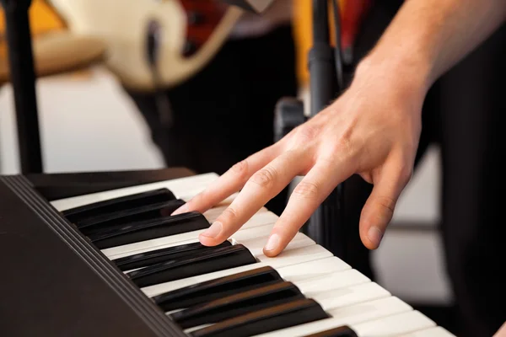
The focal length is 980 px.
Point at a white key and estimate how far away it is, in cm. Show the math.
Location: (274, 263)
Edges: (142, 290), (330, 253)
Size in the image = √((330 - 142)² + (290 - 253)²) = 192 px
True size ≈ 13.0 cm
Distance = focal length · true size / size in the image = 980 · 13.0 / 192 = 66.4 cm
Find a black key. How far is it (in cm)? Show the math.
Location: (217, 288)
Edges: (156, 303), (277, 273)
Size in the image = √((277 - 156)² + (303 - 273)²) = 125 px
True size ≈ 8.0 cm
Distance = focal length · true size / size in the image = 980 · 8.0 / 125 = 62.7 cm
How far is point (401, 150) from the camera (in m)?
0.76
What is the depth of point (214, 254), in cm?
65.9
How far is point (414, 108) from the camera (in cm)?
78.0
